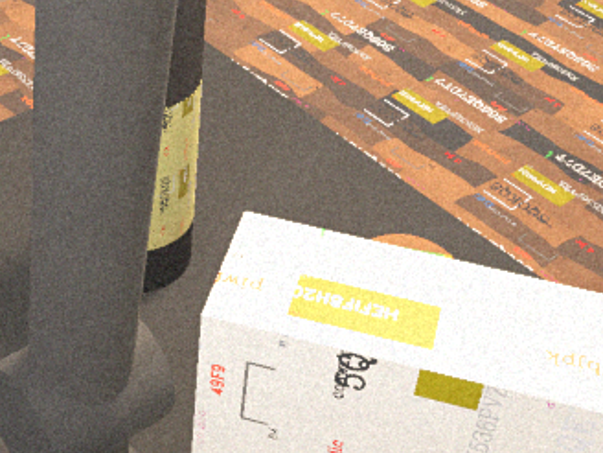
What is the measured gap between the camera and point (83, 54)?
42.3 cm

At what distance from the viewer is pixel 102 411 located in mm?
577

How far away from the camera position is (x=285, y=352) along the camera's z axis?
1.335 feet

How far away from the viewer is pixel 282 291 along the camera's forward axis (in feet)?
1.364

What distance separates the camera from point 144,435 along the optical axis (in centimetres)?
73.8

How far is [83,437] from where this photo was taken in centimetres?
57.3
